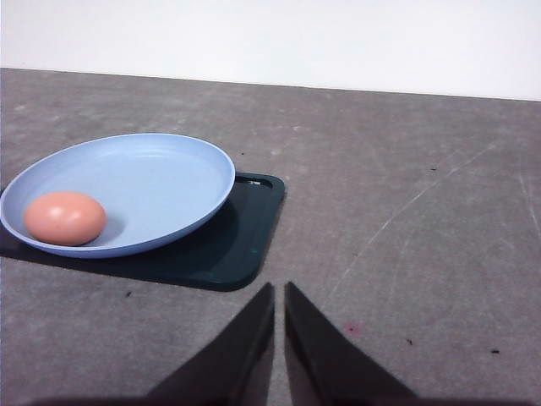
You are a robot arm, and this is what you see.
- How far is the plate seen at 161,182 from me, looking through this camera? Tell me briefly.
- About 0.387 m.
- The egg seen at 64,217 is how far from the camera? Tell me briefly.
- Estimated at 0.282 m.
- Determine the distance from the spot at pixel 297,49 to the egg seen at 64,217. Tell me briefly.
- It comes to 0.516 m.
